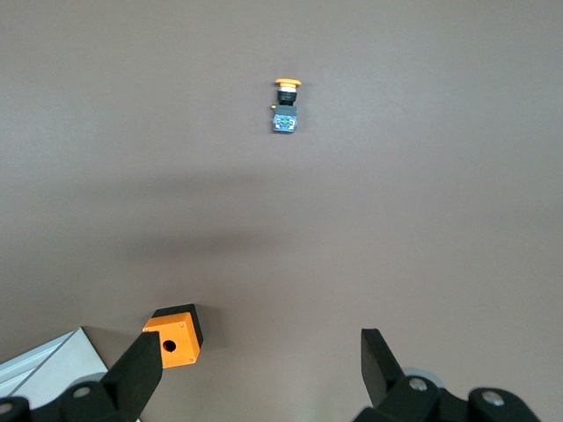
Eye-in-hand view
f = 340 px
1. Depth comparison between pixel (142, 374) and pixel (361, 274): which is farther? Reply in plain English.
Pixel (361, 274).
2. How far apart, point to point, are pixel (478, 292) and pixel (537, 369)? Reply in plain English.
roughly 20.8 cm
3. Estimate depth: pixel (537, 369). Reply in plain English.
I'd say 64.2 cm.
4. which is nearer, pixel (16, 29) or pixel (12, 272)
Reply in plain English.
Pixel (16, 29), I think.
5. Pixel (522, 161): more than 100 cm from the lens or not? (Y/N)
N.
